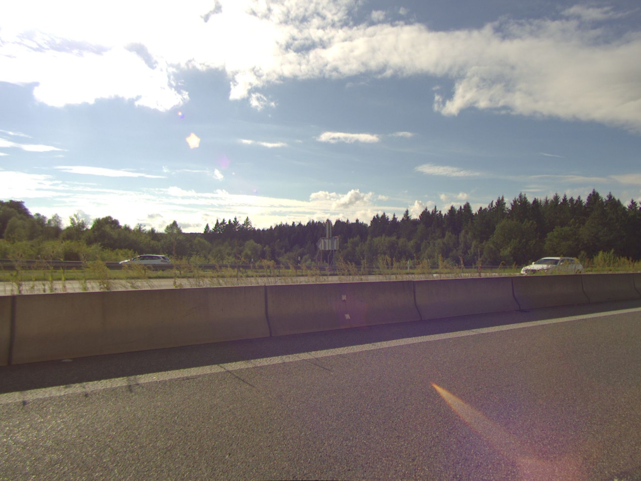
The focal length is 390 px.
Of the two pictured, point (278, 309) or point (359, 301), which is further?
point (359, 301)

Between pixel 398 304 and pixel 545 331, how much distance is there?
2.70 meters

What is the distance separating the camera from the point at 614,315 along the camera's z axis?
935cm

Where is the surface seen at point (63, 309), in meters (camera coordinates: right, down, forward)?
(-3.44, 0.89, 5.15)

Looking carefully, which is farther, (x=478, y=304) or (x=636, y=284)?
(x=636, y=284)

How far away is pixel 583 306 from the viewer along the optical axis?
10.5m

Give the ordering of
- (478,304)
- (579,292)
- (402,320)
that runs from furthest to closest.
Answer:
(579,292) > (478,304) > (402,320)

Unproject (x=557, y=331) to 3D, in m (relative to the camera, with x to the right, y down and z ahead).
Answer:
(4.37, 1.62, 7.45)

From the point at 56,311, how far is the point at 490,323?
7.42 m

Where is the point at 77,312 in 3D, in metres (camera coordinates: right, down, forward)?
(-3.27, 0.93, 5.19)

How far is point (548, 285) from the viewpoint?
11.5m

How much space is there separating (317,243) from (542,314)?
2504 cm

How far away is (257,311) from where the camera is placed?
262 inches

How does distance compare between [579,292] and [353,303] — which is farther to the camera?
[579,292]

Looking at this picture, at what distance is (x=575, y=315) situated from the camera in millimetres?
9173

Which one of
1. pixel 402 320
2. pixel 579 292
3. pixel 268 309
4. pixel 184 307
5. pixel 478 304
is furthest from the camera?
pixel 579 292

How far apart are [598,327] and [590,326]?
14 cm

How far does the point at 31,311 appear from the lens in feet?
16.3

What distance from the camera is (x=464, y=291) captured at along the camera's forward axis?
9.51m

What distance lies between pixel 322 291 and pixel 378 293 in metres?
1.35

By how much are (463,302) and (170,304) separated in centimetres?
660

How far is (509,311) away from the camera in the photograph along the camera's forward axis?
954 centimetres

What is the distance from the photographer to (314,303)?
7.26m
